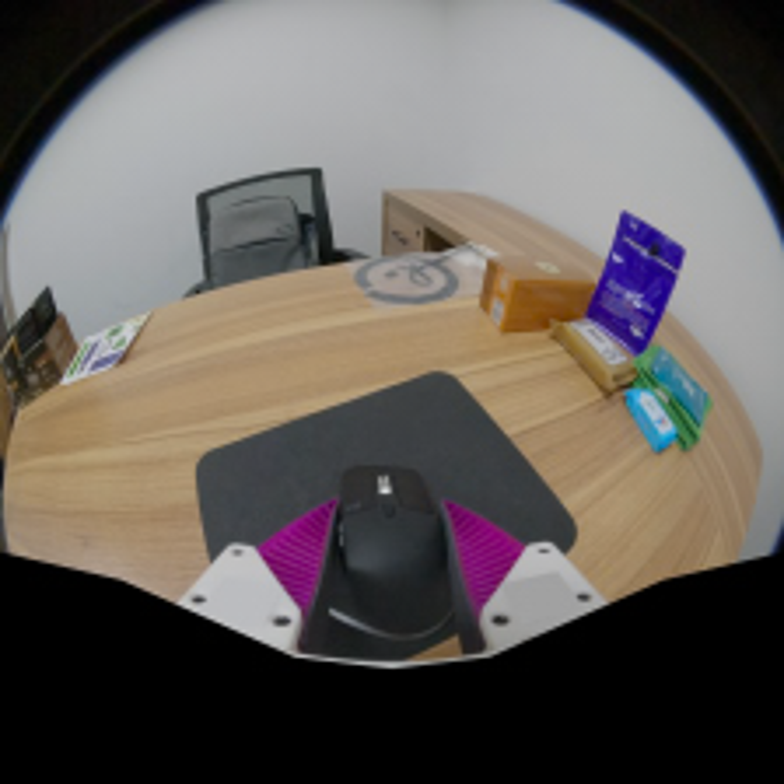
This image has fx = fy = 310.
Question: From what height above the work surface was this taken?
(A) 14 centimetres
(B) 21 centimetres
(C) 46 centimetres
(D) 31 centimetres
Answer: (B) 21 centimetres

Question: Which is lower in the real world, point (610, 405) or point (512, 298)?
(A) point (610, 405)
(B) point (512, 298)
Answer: (A) point (610, 405)

